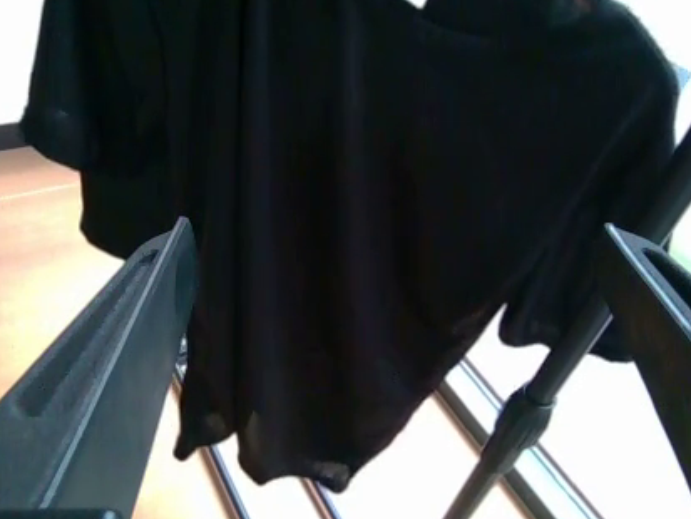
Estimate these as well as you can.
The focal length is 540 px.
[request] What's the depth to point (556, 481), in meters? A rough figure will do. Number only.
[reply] 1.14
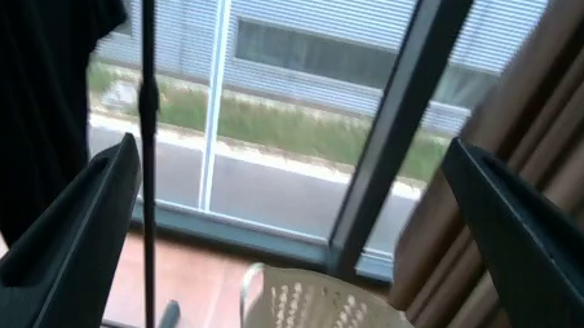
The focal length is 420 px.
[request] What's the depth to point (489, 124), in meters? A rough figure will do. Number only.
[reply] 0.85
